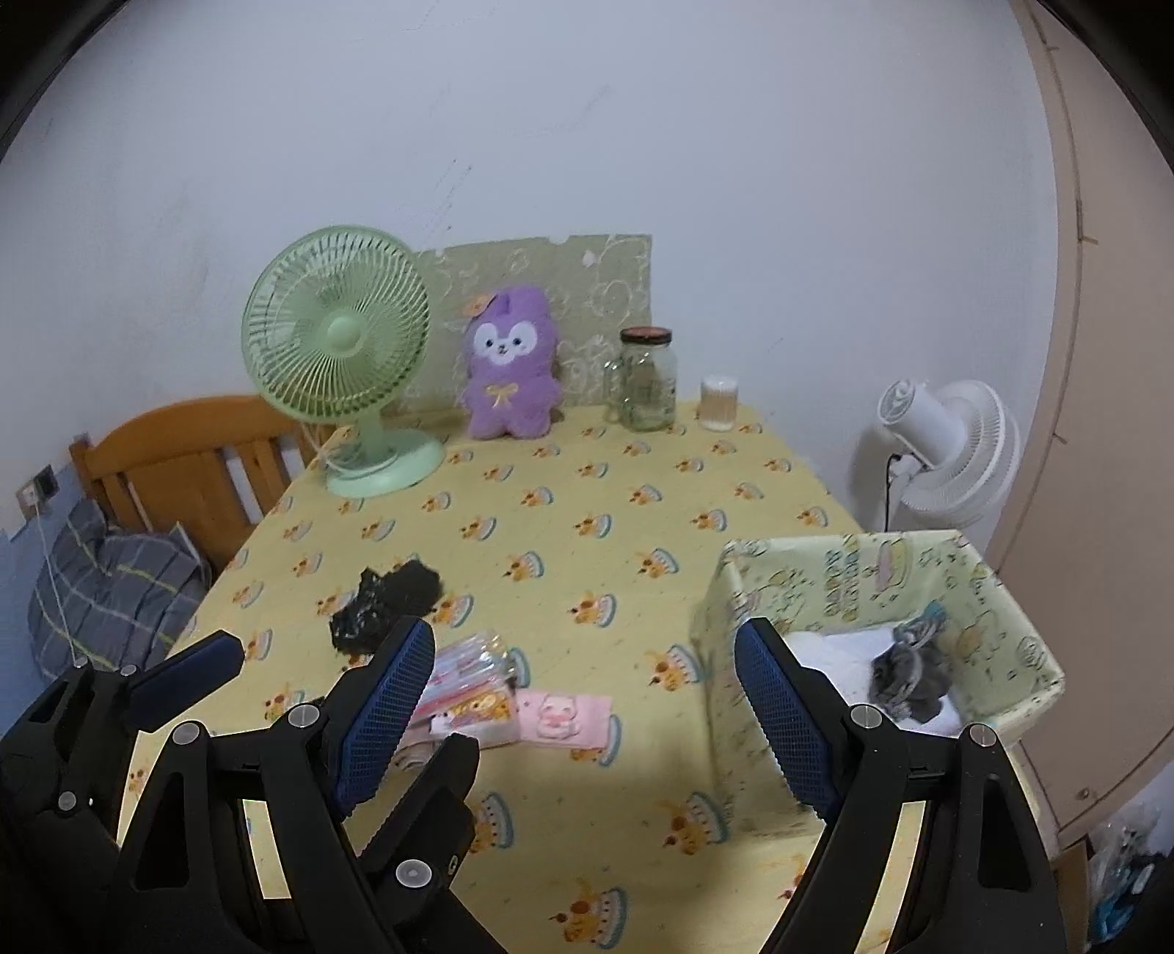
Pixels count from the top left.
x, y, z in cm of the green fan relative to the camera (x right, y up, z backward)?
(-24.1, 18.2, -36.7)
x, y, z in cm of the purple plush toy relative to the camera (x right, y up, z backward)?
(-9.7, 15.0, -59.5)
